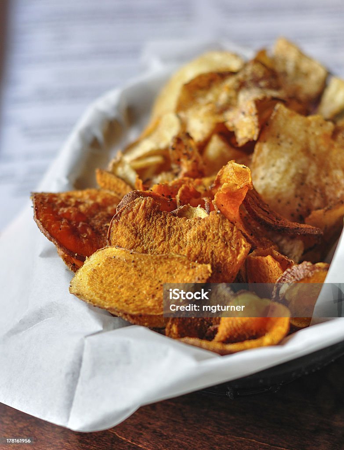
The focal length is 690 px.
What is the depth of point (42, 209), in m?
0.32
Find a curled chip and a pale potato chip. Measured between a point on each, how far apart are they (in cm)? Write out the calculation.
Curled chip: at (180, 236), depth ~ 28.5 cm
Pale potato chip: at (134, 282), depth ~ 27.6 cm
Offset in the image plane ~ 2.6 cm
Depth offset = 28.5 - 27.6 = 0.9 cm
Total distance = sqrt(offset in the image plane**2 + depth offset**2) = sqrt(2.6**2 + 0.9**2) = 2.8 cm
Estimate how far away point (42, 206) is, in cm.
31.8
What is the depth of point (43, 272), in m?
0.32
